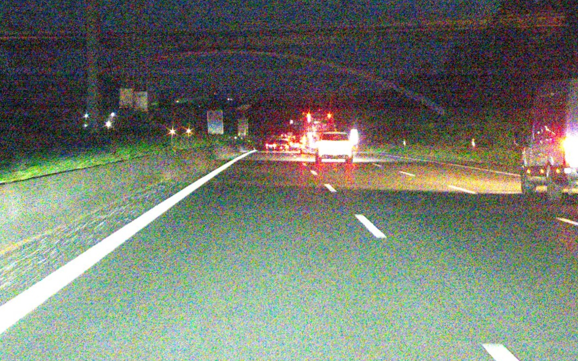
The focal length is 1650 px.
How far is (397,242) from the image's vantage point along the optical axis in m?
21.8

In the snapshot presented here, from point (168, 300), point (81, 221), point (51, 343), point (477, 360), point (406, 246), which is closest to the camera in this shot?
point (477, 360)

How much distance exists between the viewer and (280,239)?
22278mm

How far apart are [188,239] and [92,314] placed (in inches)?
351

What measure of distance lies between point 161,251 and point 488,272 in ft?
15.0

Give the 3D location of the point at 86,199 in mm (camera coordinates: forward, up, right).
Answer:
(27649, -307, -3383)

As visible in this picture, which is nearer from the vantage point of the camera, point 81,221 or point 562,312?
point 562,312

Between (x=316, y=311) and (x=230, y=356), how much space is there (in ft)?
8.81

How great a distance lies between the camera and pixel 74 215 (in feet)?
82.9

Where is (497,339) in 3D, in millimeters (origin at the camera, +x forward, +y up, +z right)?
(12004, -1143, 1512)

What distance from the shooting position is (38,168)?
22912mm

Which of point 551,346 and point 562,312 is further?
point 562,312

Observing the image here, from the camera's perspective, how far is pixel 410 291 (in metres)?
15.4

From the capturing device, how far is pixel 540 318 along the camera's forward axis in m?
13.3

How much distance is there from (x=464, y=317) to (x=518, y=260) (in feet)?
19.4

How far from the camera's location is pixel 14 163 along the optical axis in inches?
852

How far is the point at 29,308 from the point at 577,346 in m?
4.72

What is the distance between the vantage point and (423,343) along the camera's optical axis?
38.6ft

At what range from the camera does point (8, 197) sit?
2021cm

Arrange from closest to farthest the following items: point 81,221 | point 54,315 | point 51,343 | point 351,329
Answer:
point 51,343 → point 351,329 → point 54,315 → point 81,221

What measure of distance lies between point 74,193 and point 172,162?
22.1m

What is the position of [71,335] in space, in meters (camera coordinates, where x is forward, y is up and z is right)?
(11.85, -1.10, -1.56)

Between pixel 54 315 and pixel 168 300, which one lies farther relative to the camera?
pixel 168 300
